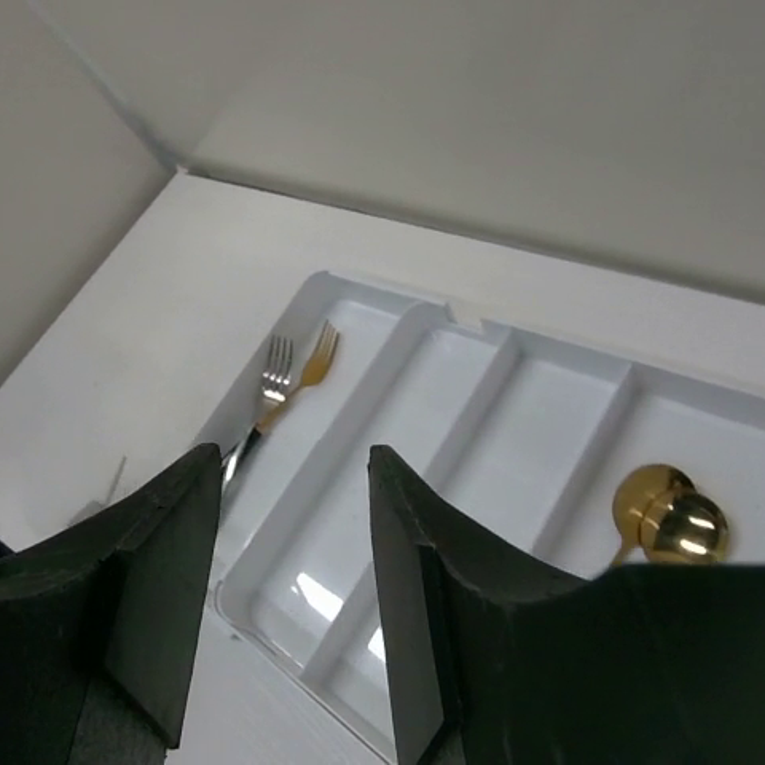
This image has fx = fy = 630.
distance gripper fingertips→the tray seen at [520, 423]?
A. 451 millimetres B. 667 millimetres C. 986 millimetres D. 304 millimetres
D. 304 millimetres
Give the depth of the gold utensil seen at [322, 357] relative to the camera.
A. 525 millimetres B. 1137 millimetres
A. 525 millimetres
How far must I translate sideways so my jaws align with the gold utensil seen at [322, 357] in millimetres?
Right: 9 millimetres.
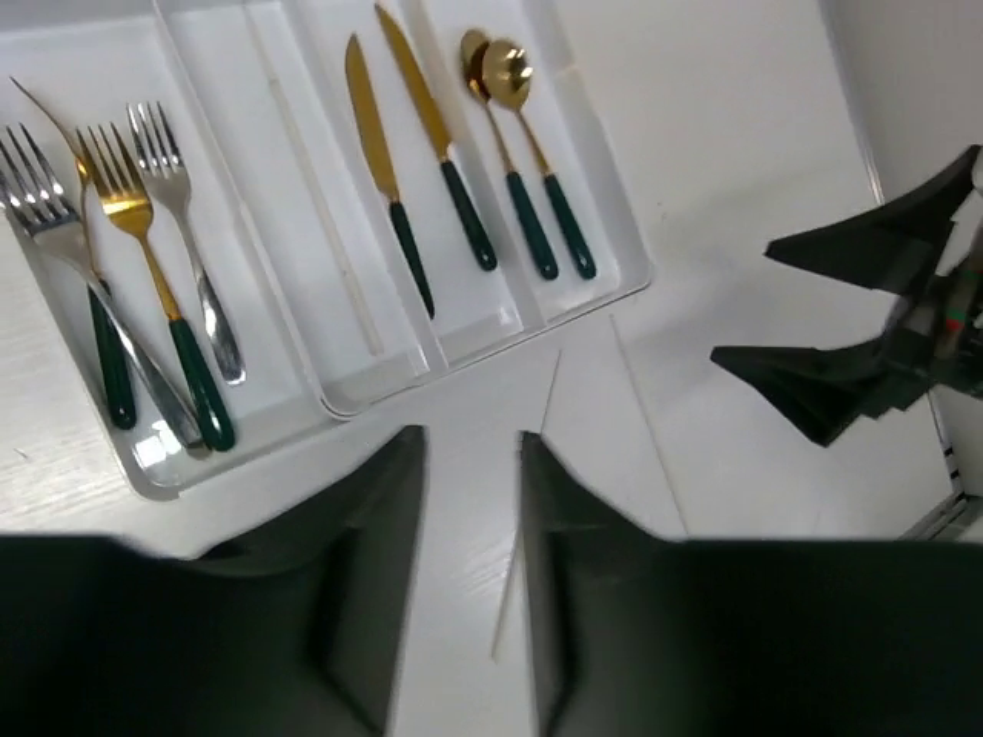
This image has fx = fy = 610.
distance gripper fingertips→the gold serrated knife seen at [360, 85]?
A. 86 millimetres B. 170 millimetres C. 334 millimetres D. 657 millimetres
C. 334 millimetres
Give the depth of the gold utensil seen at [507, 72] relative to the camera.
A. 238 millimetres B. 778 millimetres C. 431 millimetres D. 132 millimetres
C. 431 millimetres
How far must I translate sideways so my jaws align with the gold utensil seen at [507, 72] in millimetres?
Right: 14 millimetres.
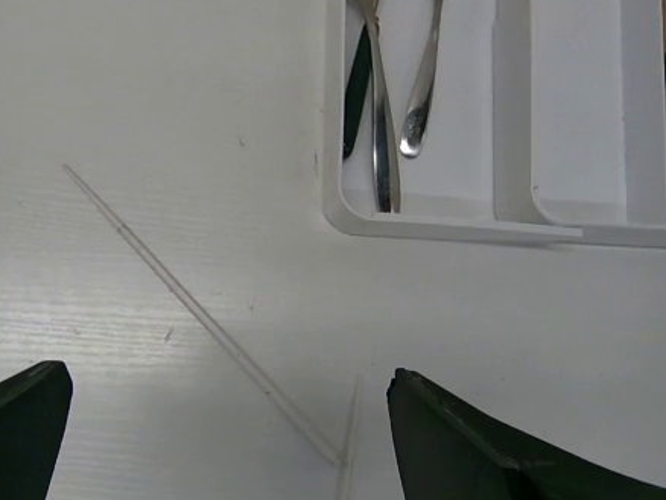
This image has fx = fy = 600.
distance gripper fingertips→the dark handle seen at [359, 79]?
A. 262 millimetres B. 552 millimetres
A. 262 millimetres
